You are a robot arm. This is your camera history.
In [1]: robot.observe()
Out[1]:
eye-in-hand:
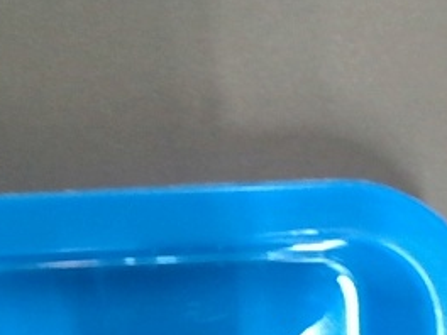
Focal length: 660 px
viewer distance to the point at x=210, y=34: 180 millimeters
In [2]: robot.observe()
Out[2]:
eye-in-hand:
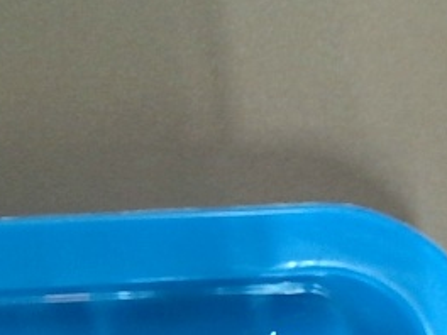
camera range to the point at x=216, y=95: 159 millimeters
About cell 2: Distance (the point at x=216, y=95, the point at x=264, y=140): 16 millimeters
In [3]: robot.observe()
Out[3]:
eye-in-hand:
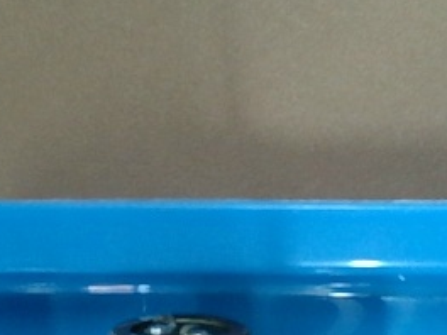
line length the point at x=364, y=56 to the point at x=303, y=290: 56 millimeters
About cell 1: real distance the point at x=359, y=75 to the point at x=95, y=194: 80 millimeters
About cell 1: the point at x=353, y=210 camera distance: 149 millimeters
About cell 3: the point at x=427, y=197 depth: 156 millimeters
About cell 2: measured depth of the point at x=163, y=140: 159 millimeters
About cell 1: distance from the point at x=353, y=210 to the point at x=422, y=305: 33 millimeters
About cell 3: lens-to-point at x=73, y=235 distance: 123 millimeters
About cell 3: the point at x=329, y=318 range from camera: 156 millimeters
